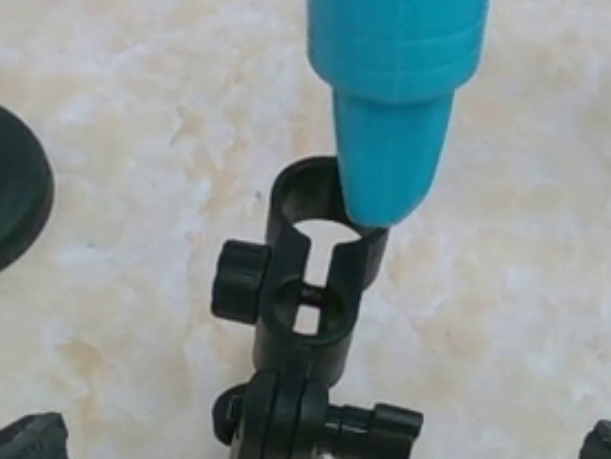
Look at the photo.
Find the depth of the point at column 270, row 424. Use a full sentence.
The point at column 270, row 424 lies at roughly 18 centimetres from the camera.
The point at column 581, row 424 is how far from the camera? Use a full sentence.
The z-distance from the camera to the point at column 581, row 424 is 40 centimetres.
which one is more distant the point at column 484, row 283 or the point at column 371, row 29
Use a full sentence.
Comparing how far the point at column 484, row 283 and the point at column 371, row 29 are from the camera, the farther is the point at column 484, row 283.
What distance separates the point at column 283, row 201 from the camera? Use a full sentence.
The point at column 283, row 201 appears at a camera distance of 19 centimetres.
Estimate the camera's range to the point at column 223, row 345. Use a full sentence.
The distance between the lens and the point at column 223, row 345 is 41 centimetres.
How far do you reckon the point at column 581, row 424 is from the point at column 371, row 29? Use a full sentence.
A straight line from the point at column 581, row 424 to the point at column 371, row 29 would be 29 centimetres long.
